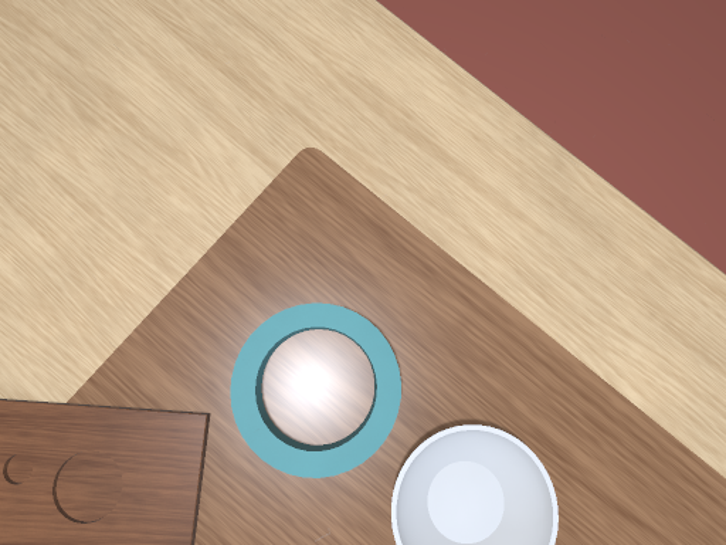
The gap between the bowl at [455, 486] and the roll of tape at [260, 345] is 17 millimetres.
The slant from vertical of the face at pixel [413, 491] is 48 deg.
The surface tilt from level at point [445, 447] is 44 deg.
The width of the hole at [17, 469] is 18 millimetres.
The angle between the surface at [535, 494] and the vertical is 43 deg.
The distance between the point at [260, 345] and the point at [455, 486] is 156 millimetres.
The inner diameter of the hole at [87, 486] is 43 millimetres.
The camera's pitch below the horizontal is 80 deg.
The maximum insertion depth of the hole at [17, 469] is 4 millimetres.
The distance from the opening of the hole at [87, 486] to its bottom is 4 millimetres.
